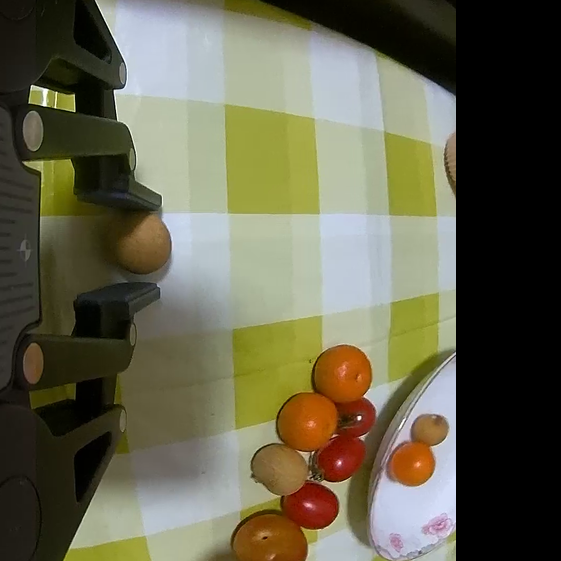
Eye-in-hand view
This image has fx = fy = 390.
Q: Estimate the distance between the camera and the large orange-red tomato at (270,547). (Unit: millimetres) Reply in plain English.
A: From where the picture was taken, the large orange-red tomato at (270,547) is about 176 millimeters away.
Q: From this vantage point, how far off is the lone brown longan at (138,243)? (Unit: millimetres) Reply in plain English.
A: The distance between the lens and the lone brown longan at (138,243) is 144 millimeters.
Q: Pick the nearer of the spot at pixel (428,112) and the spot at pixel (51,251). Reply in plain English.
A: In the comparison between the spot at pixel (428,112) and the spot at pixel (51,251), the closer to the camera is the spot at pixel (51,251).
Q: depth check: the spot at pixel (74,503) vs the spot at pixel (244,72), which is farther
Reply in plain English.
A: Between the spot at pixel (244,72) and the spot at pixel (74,503), the one that lies farther from the camera is the spot at pixel (244,72).
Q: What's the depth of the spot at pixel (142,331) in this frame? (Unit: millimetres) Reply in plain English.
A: Seen from the camera, the spot at pixel (142,331) lies at a depth of 172 millimeters.
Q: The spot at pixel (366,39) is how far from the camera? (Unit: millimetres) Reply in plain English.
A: The depth of the spot at pixel (366,39) is 219 millimeters.
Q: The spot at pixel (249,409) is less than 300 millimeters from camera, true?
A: Yep
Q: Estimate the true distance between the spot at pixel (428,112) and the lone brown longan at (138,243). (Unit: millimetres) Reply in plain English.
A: The estimated distance from the lone brown longan at (138,243) to the spot at pixel (428,112) is 240 millimeters.
